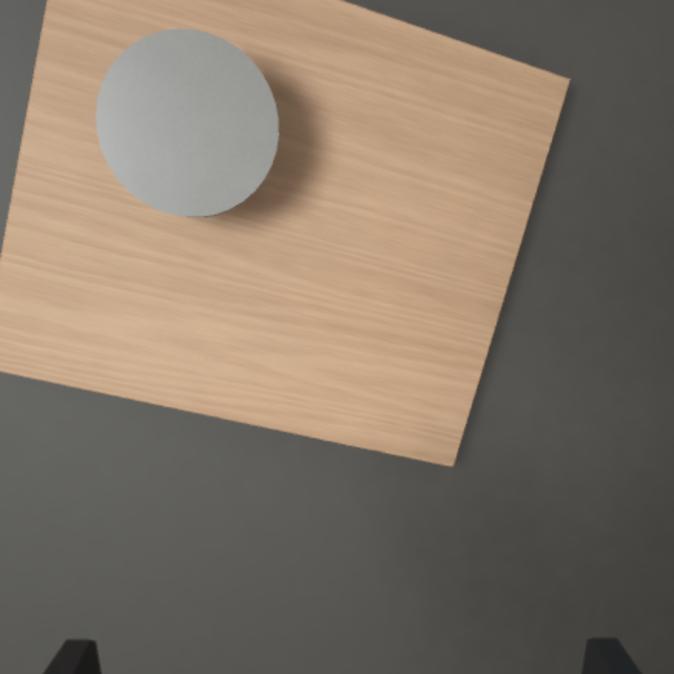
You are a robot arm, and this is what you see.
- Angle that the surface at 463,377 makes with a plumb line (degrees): 90
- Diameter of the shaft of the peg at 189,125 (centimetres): 4
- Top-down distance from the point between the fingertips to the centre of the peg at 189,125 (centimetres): 8
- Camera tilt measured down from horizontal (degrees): 77
